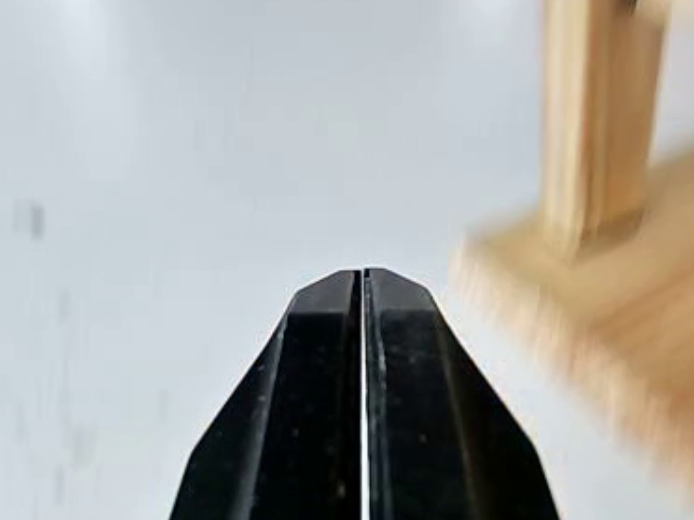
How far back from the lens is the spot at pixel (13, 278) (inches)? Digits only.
7.6
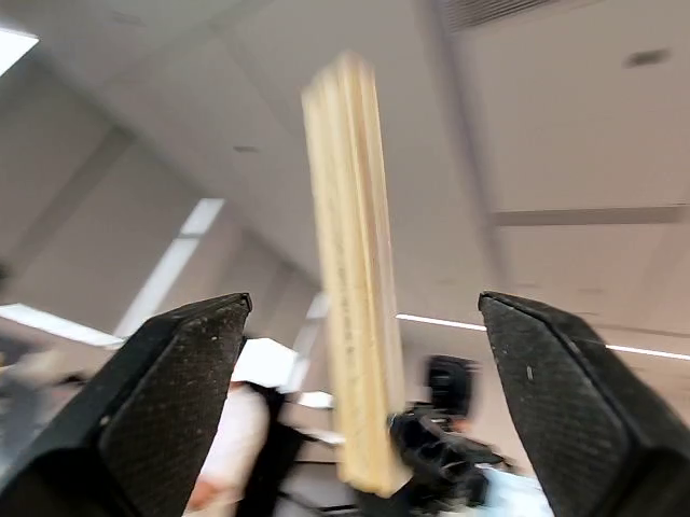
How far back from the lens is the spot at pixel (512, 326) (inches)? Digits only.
3.2
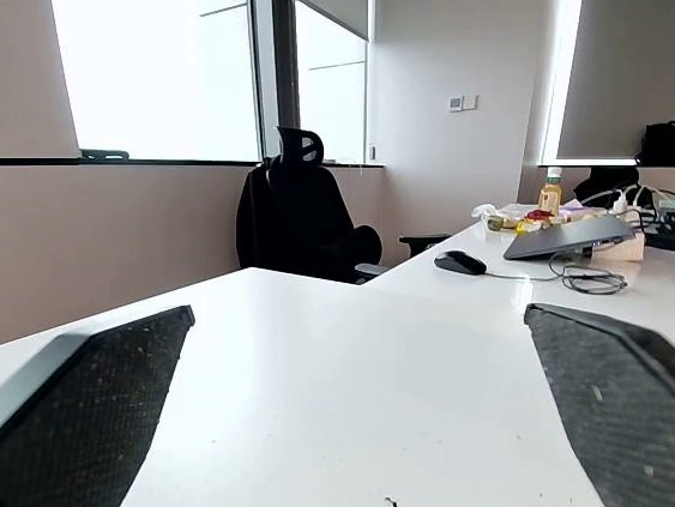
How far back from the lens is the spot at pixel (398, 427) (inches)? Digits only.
10.6
